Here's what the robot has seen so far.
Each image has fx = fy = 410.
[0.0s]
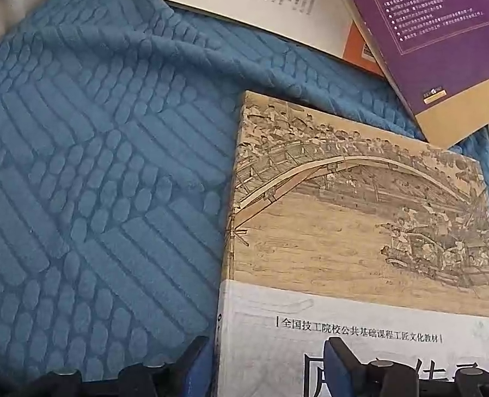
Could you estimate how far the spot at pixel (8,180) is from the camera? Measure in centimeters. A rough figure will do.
Approximately 19cm.
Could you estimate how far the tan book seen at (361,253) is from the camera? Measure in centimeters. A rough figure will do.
Approximately 21cm.
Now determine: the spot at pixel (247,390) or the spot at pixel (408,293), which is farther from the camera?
The spot at pixel (408,293).
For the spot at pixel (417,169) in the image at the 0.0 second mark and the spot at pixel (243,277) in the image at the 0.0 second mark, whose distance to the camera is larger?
The spot at pixel (417,169) in the image at the 0.0 second mark.
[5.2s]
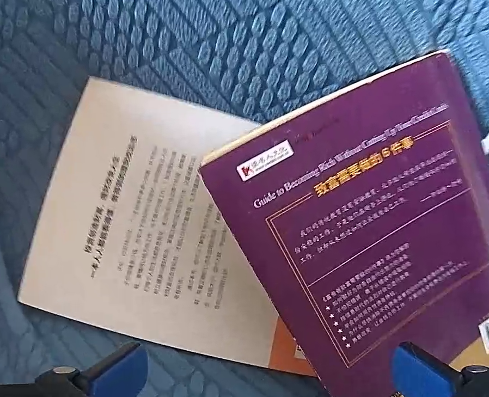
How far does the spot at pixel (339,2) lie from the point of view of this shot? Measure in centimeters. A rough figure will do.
Approximately 19cm.
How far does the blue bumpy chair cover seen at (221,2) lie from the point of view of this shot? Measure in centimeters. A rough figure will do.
Approximately 19cm.
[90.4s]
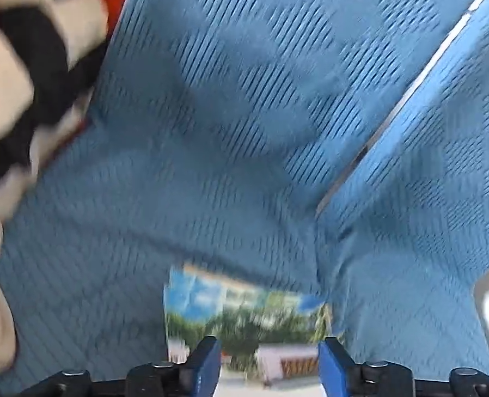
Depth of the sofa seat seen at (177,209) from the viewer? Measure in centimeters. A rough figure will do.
Approximately 49cm.
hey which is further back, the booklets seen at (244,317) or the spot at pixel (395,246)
The spot at pixel (395,246).
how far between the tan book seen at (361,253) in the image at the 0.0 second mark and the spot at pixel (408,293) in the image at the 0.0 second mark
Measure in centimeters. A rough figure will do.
Approximately 3cm.
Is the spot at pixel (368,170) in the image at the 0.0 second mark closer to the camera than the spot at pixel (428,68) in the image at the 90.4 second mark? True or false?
True.
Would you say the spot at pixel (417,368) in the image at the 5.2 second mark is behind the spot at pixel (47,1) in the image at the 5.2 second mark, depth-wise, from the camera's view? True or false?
False.
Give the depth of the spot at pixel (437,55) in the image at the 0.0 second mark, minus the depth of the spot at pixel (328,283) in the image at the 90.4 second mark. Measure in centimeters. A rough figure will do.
-24cm.
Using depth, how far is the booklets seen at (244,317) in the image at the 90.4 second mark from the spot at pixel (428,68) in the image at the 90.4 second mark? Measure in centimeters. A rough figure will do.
Approximately 36cm.
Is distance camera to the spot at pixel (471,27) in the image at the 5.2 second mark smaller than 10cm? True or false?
False.
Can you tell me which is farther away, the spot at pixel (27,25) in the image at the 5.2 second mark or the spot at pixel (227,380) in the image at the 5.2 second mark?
The spot at pixel (227,380) in the image at the 5.2 second mark.
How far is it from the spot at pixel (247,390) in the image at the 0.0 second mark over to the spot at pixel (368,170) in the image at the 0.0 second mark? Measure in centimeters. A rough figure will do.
Approximately 15cm.
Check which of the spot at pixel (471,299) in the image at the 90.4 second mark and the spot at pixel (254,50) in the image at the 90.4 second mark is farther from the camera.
The spot at pixel (471,299) in the image at the 90.4 second mark.
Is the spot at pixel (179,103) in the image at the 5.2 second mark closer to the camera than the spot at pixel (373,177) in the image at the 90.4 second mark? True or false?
True.
